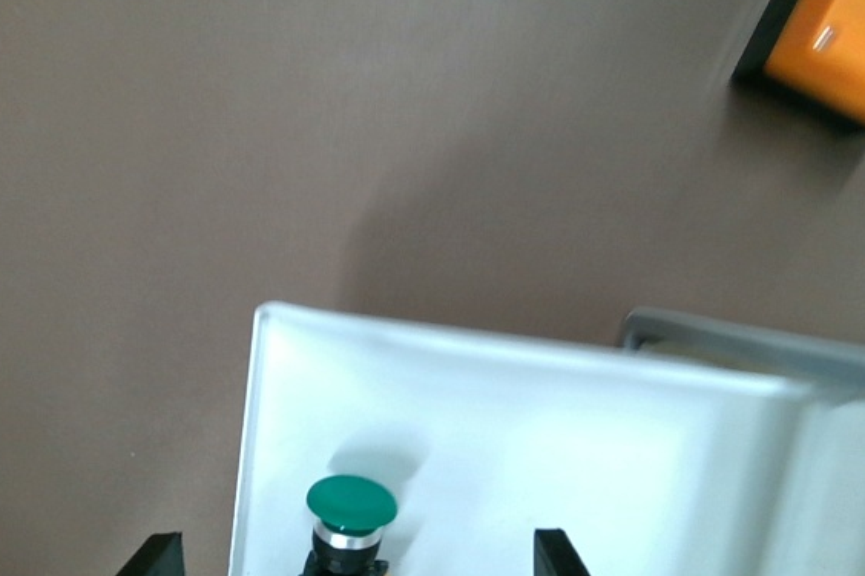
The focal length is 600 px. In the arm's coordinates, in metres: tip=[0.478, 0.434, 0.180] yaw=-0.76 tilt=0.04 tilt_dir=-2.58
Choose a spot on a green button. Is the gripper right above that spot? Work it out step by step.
Green button: at (355, 506)
Going straight down, the gripper lands at: (373, 427)
Error right in the image ≈ -0.007 m
Error up in the image ≈ -0.027 m
Image right, in the arm's axes = (cos(yaw), sin(yaw)) = (cos(-0.76), sin(-0.76)) = (0.725, -0.689)
Image up, in the arm's axes = (-sin(yaw), cos(yaw)) = (0.689, 0.725)
Move = error right · image right + error up · image up = -0.007 · (0.725, -0.689) + (-0.027) · (0.689, 0.725) = (-0.024, -0.015) m
New position = tip + move = (0.478, 0.434) + (-0.024, -0.015) = (0.454, 0.419) m
Distance to move = √((-0.024)² + (-0.015)²) = 0.028 m
Lined up (within 0.02 m)? 0.028 ≥ 0.02, so no
